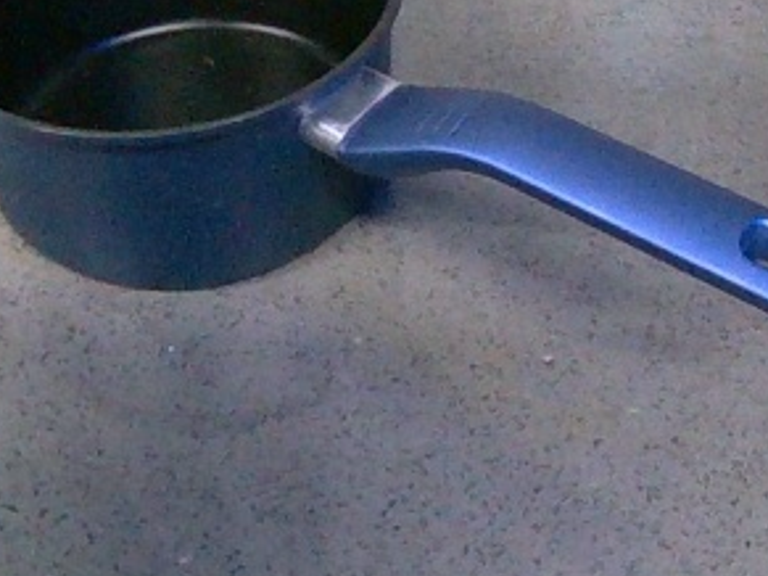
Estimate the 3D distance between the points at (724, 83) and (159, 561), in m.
0.32
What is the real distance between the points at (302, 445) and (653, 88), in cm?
23.2
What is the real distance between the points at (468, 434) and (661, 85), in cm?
20.3
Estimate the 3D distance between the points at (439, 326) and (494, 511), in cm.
7.5
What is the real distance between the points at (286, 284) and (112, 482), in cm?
9.4
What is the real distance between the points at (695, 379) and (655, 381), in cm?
1.4
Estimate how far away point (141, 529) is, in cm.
32.5
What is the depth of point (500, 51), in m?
0.48
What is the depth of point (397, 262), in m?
0.39
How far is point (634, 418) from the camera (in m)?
0.35
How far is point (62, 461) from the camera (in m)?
0.34
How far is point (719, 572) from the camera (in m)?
0.32
